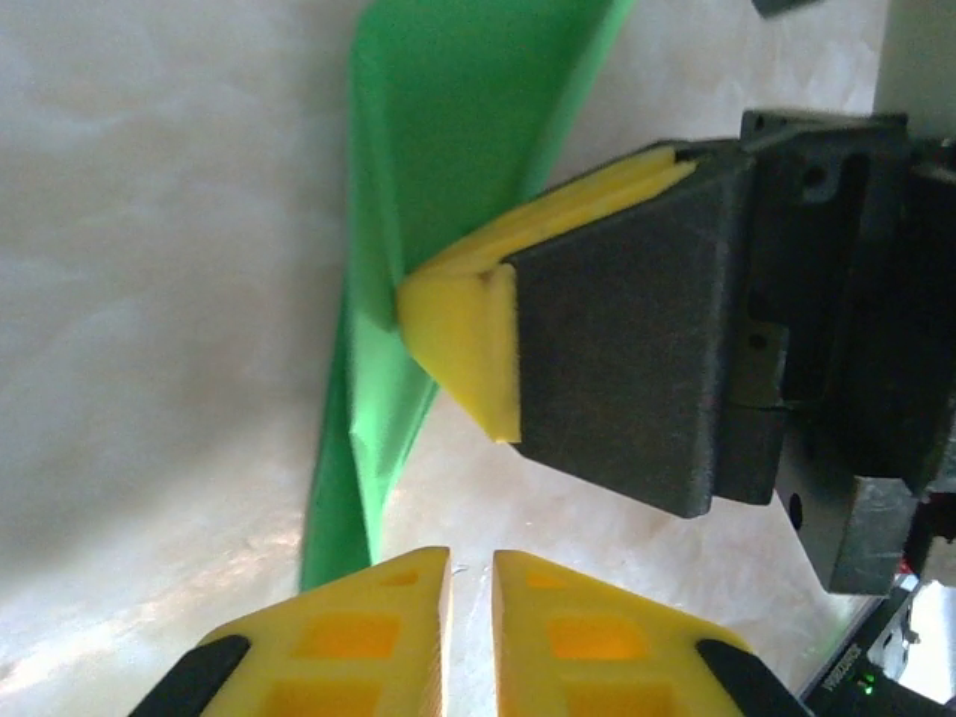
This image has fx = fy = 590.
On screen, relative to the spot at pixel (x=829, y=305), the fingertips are lower.
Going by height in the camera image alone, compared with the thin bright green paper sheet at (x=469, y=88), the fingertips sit lower.
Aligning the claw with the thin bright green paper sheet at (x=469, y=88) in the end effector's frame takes 0.1 cm to the left and 7.0 cm up.
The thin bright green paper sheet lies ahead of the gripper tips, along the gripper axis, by 8.1 cm.
